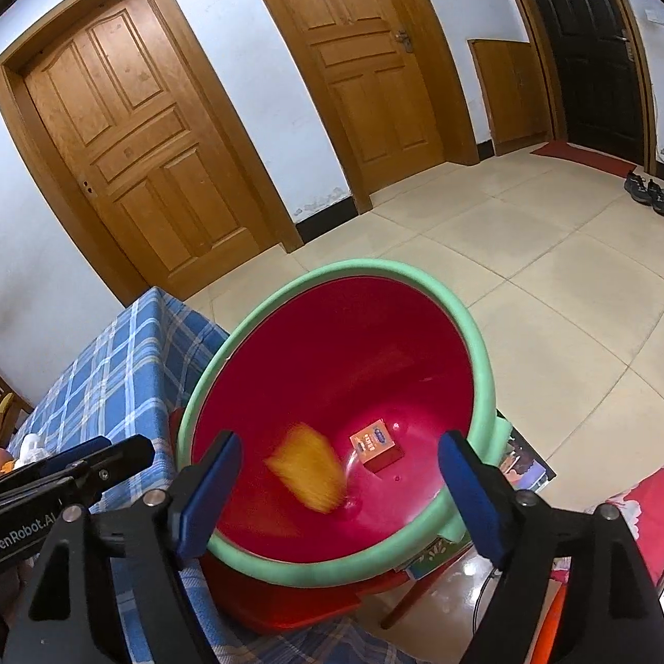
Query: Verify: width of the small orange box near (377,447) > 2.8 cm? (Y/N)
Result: Y
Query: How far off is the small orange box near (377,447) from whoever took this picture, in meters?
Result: I'd estimate 0.381 m.
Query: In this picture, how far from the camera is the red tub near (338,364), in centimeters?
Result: The depth is 35.1 cm.
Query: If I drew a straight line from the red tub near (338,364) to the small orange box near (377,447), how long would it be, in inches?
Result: They're about 4.7 in apart.
